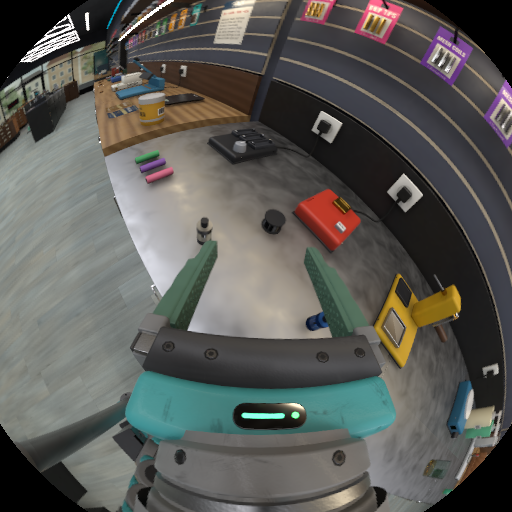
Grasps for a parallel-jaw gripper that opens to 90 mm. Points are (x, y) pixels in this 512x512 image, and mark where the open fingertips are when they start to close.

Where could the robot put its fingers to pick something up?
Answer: [[190, 233], [218, 232]]

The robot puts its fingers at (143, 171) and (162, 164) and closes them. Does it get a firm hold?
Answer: No

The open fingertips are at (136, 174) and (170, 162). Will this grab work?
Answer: Yes

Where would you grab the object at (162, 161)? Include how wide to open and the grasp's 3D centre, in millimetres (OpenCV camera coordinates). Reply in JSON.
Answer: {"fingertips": [[138, 173], [167, 162]], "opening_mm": 78, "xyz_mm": [-245, -211, 359]}

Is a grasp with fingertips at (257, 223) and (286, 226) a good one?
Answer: Yes

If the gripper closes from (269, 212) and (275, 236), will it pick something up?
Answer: Yes

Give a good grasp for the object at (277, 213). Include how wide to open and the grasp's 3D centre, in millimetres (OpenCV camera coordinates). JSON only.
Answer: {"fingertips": [[257, 216], [286, 231]], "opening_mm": 63, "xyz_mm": [31, -62, 352]}

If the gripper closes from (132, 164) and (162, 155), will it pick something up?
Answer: Yes

